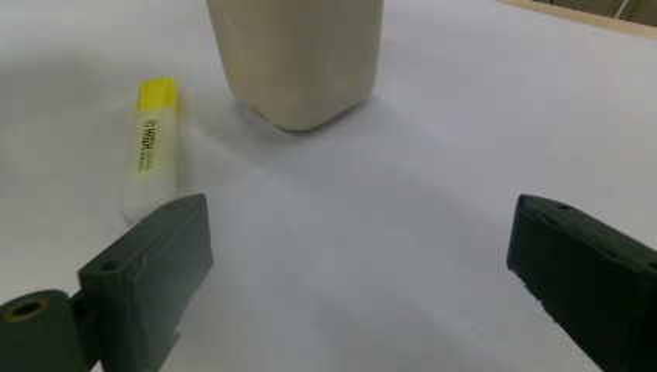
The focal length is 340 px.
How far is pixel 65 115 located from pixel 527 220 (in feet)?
0.897

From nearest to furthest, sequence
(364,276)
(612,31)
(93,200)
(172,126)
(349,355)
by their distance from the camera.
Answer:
(349,355), (364,276), (93,200), (172,126), (612,31)

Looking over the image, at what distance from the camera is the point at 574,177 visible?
17.7 centimetres

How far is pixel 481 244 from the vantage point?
5.92 inches

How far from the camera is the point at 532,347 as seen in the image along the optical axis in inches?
4.72

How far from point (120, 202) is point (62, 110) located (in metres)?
0.112

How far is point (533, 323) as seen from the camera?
0.413 feet

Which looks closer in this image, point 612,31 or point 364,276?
point 364,276

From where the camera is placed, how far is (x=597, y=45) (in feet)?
0.928

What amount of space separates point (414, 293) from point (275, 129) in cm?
12.8

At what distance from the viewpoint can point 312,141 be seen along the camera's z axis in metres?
0.201

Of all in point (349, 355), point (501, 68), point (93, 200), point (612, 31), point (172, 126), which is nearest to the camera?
point (349, 355)

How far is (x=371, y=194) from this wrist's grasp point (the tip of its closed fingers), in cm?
6.1

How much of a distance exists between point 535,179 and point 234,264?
0.158 m

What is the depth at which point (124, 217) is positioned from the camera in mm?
165

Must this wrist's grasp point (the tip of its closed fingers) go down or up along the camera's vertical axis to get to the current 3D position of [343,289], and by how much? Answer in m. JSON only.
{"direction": "down", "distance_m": 0.034}

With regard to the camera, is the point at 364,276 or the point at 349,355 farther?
the point at 364,276

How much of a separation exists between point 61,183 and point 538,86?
0.310 metres

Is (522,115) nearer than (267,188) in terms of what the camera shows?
No

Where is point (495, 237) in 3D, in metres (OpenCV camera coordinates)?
(0.076, 0.023, 0.152)

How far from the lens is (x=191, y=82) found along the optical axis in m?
0.251

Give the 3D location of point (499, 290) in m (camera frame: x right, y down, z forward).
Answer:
(0.070, 0.042, 0.135)

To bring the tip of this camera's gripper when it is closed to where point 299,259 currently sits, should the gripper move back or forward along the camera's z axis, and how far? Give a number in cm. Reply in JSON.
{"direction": "forward", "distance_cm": 3.5}

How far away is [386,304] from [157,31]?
324 millimetres

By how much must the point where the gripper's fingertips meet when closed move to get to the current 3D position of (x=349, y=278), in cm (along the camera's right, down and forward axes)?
(0.0, 3.0, 2.8)

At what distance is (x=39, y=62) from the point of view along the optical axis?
0.278 m

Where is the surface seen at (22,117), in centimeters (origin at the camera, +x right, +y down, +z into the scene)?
(-20.6, -4.7, 22.6)
